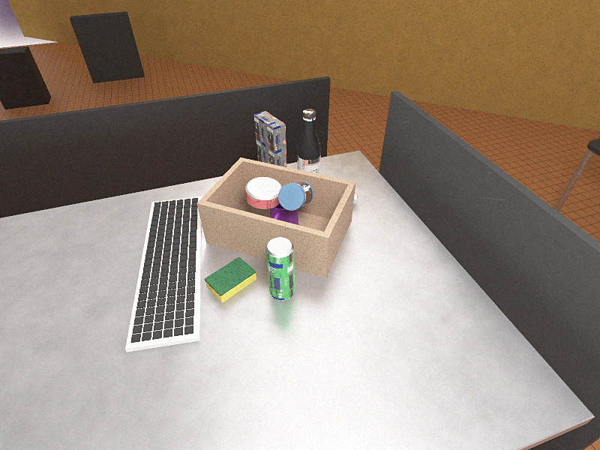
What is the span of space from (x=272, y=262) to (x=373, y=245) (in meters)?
0.29

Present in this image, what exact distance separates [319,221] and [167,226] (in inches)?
14.59

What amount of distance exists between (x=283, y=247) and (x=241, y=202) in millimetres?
337

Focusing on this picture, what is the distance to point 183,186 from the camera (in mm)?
1079

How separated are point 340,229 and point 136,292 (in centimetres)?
44.5

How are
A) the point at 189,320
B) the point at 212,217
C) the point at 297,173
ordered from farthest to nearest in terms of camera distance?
the point at 297,173
the point at 212,217
the point at 189,320

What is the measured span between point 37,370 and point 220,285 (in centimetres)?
34.4

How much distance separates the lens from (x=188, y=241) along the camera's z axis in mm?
890

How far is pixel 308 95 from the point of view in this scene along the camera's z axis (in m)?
1.36

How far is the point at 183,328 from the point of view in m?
0.71

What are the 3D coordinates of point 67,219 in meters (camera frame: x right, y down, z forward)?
(-0.594, -0.014, 0.974)

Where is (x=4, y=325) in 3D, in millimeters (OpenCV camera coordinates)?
(-573, 194, 740)

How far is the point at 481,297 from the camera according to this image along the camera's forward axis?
782mm

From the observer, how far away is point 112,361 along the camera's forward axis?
0.68 meters

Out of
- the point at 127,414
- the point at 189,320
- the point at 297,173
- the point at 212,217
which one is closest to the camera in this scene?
the point at 127,414

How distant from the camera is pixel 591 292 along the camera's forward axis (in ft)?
2.18

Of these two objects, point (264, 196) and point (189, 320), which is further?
point (264, 196)

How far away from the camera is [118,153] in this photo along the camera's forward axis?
126.9 centimetres

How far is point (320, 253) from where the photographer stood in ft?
2.56

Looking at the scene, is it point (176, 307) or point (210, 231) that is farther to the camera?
point (210, 231)

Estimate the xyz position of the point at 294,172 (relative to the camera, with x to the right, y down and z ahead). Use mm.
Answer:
(-13, -127, 915)

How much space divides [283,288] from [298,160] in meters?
0.37
